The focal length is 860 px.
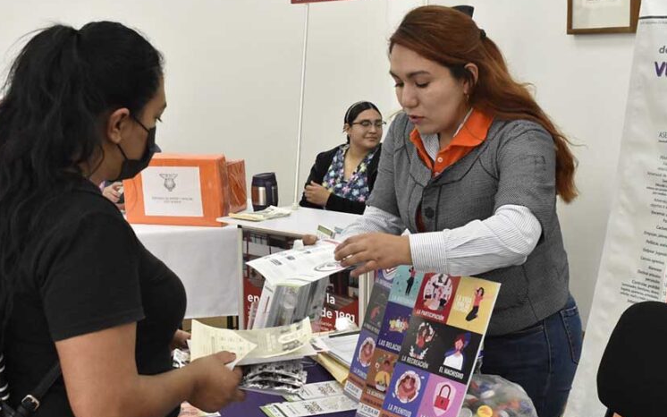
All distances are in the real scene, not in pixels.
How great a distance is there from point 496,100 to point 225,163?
7.65ft

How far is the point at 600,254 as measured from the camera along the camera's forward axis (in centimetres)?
362

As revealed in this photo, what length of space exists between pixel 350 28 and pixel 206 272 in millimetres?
2766

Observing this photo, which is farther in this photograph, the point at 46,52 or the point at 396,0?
the point at 396,0

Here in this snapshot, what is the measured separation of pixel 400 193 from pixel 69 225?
3.31 ft

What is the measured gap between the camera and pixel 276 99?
19.2 ft

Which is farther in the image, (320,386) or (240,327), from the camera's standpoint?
(240,327)

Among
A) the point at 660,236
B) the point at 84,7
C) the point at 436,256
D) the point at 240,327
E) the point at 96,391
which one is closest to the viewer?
the point at 96,391

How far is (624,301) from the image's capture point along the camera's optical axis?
9.38 ft

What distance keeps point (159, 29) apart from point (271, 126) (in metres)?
0.98

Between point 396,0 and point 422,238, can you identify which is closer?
point 422,238

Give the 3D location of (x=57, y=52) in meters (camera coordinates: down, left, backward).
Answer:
(-0.20, 0.35, -1.09)

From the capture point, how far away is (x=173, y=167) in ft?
12.3

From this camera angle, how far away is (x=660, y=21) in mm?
2698

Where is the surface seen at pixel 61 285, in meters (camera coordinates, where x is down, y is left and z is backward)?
(0.09, 0.32, -1.01)

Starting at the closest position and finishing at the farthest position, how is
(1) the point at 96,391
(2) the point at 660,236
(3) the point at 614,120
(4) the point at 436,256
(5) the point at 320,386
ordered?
(1) the point at 96,391, (4) the point at 436,256, (5) the point at 320,386, (2) the point at 660,236, (3) the point at 614,120

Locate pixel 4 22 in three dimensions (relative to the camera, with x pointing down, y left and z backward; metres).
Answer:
(-1.16, 2.05, -5.28)

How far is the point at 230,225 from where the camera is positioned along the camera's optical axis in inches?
152

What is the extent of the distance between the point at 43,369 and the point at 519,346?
3.34 feet

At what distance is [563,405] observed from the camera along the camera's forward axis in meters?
1.90

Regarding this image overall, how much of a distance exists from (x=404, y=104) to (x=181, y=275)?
7.39ft

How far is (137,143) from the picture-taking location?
115 cm

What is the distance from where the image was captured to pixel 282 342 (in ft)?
5.47
